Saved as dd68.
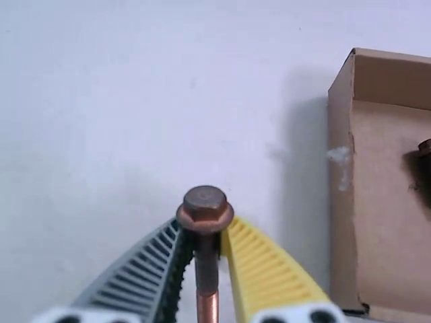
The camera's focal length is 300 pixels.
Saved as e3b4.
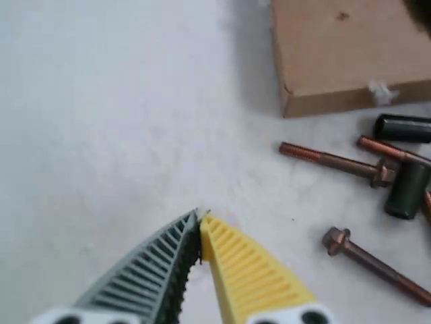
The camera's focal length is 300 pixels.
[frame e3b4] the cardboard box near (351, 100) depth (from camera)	19.3 cm
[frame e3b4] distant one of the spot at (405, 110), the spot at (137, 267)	the spot at (405, 110)
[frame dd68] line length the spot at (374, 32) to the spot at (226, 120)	18.3 cm
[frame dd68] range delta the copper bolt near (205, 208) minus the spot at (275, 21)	-18.3 cm
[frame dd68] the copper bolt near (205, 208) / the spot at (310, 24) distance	25.6 cm
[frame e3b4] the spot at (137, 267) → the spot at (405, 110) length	20.6 cm
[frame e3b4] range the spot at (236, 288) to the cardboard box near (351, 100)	15.1 cm
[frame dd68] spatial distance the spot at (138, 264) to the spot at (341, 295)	11.2 cm
